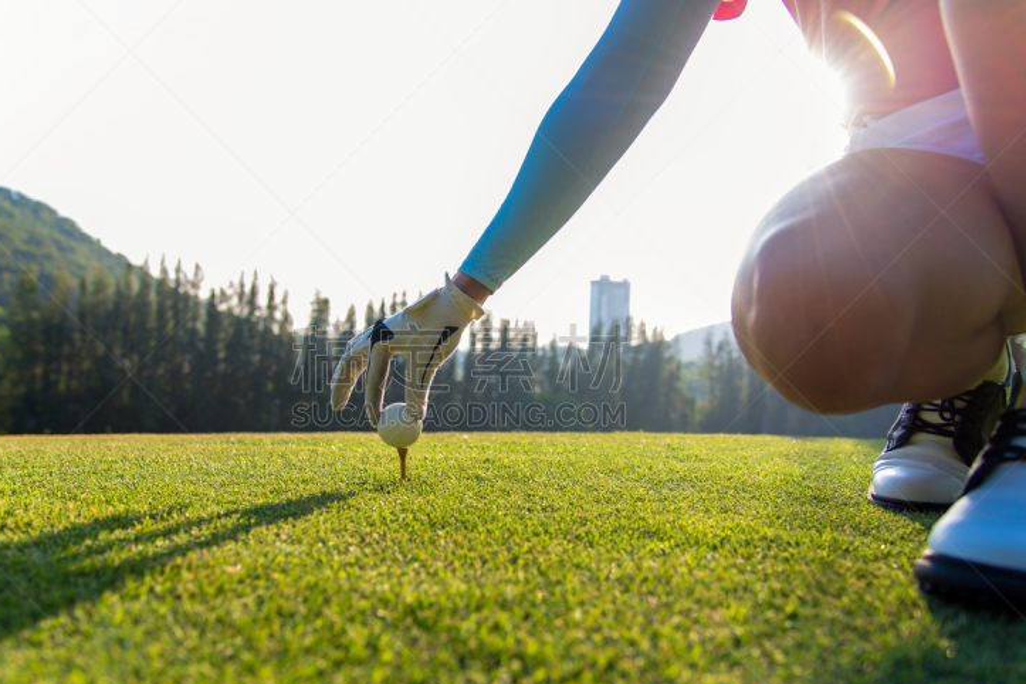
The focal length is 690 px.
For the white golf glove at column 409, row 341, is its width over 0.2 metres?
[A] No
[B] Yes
[A]

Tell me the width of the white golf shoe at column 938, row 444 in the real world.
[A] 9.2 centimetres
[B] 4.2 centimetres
[A]

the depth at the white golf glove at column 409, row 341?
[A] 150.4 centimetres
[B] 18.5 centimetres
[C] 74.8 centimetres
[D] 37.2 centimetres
[C]

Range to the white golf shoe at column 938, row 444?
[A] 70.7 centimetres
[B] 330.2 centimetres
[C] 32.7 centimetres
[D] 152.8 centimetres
[A]

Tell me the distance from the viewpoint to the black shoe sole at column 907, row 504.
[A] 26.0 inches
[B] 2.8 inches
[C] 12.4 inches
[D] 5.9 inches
[A]

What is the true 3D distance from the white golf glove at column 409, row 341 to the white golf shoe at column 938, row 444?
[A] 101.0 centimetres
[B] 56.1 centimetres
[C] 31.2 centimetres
[B]

